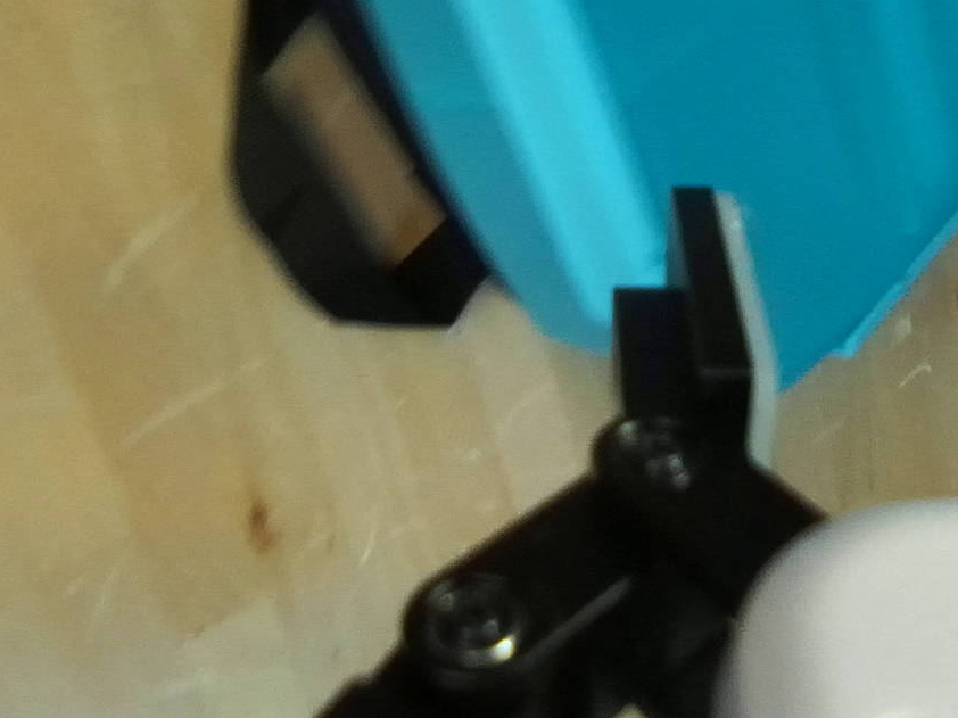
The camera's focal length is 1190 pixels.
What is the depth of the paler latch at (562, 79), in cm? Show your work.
True size ≈ 2.4 cm
Edges: (494, 107), (600, 65)
Size in the image = √((600 − 494)² + (107 − 65)²) = 114 px
Distance from the camera = focal length × true size / size in the image = 1190 × 2.4 / 114 = 25.1 cm
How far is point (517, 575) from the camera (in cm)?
9.8
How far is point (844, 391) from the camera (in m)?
0.49
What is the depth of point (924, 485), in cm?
52.6
